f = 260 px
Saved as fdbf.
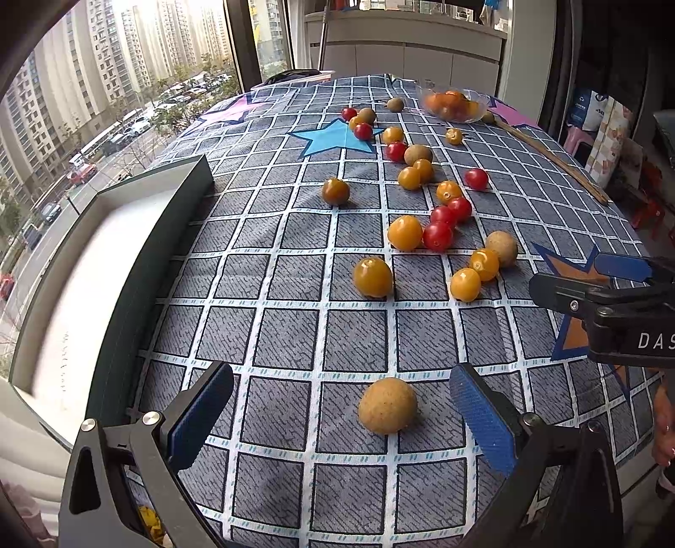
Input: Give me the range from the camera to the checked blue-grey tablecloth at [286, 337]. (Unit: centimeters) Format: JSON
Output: {"estimate_cm": 14.3}
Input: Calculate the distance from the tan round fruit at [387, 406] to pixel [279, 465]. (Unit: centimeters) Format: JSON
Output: {"estimate_cm": 6.1}
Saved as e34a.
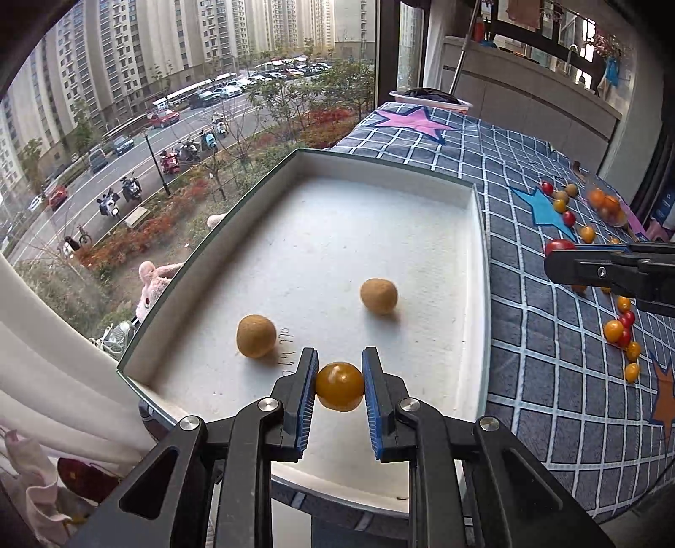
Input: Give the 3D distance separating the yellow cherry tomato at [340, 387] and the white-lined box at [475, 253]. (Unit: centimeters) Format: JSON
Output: {"estimate_cm": 16.2}
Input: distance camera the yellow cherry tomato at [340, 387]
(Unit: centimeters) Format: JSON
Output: {"estimate_cm": 10.3}
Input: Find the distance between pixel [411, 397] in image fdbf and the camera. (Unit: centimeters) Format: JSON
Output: {"estimate_cm": 10.2}
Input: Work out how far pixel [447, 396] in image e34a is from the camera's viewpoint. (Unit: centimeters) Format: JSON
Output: {"estimate_cm": 14.3}
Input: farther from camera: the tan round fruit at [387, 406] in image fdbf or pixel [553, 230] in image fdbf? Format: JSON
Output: {"estimate": "pixel [553, 230] in image fdbf"}
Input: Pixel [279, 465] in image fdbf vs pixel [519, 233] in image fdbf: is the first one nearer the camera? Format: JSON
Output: {"estimate": true}
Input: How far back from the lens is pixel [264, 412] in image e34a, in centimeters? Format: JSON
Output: {"estimate_cm": 7.4}
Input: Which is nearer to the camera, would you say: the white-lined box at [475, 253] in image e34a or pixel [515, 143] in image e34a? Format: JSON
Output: {"estimate": "white-lined box at [475, 253] in image e34a"}
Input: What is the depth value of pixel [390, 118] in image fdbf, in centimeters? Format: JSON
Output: {"estimate_cm": 32.3}
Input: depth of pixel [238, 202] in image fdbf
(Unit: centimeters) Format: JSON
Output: {"estimate_cm": 21.9}
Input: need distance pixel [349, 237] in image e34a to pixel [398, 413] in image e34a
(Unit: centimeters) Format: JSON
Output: {"estimate_cm": 17.3}
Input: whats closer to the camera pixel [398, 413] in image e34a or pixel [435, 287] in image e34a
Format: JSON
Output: {"estimate": "pixel [398, 413] in image e34a"}
